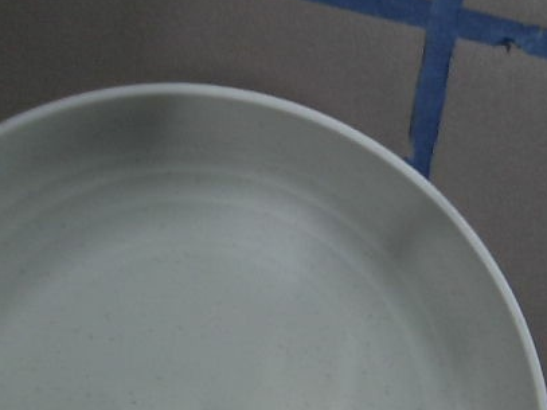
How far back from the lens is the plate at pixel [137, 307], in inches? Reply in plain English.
Relative to the camera, the plate at pixel [137, 307] sits at a depth of 7.4 inches.
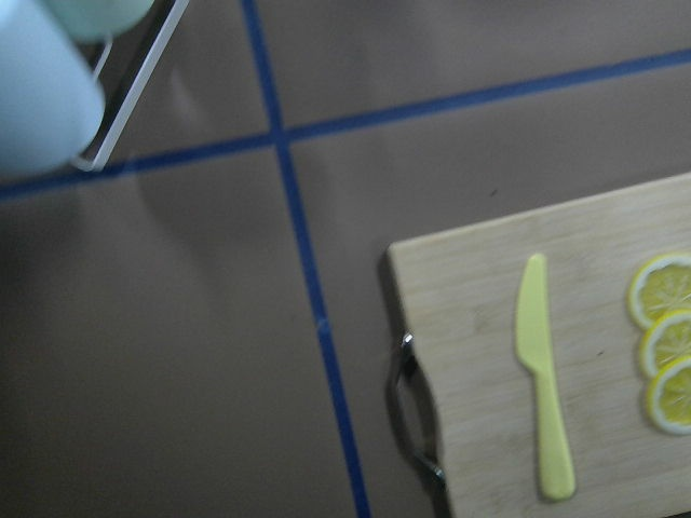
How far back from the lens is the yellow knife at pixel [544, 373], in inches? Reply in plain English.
Relative to the camera, the yellow knife at pixel [544, 373] sits at a depth of 13.3 inches.
